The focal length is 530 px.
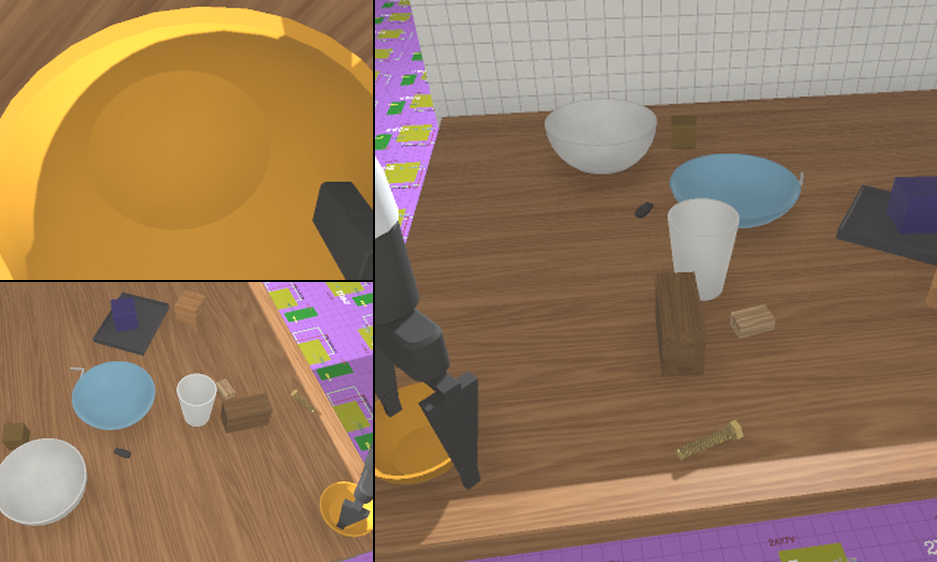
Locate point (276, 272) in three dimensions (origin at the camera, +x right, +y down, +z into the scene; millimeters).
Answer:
(25, 37, 152)

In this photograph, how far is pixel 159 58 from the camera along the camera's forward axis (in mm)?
130

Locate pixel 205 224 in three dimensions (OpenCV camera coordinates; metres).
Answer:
(0.005, 0.025, 0.160)

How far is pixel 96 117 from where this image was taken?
13.9 centimetres

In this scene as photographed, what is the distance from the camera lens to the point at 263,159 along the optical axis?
0.151 meters

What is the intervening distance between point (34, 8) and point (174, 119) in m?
0.046

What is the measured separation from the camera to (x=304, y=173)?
147 mm

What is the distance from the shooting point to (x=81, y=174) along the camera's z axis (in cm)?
14.5

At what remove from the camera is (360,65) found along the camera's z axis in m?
0.108

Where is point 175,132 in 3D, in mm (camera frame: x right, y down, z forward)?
(-3, -2, 144)

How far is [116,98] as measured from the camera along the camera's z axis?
13.8 cm

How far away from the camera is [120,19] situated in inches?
5.20

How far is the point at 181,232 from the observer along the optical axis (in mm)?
159
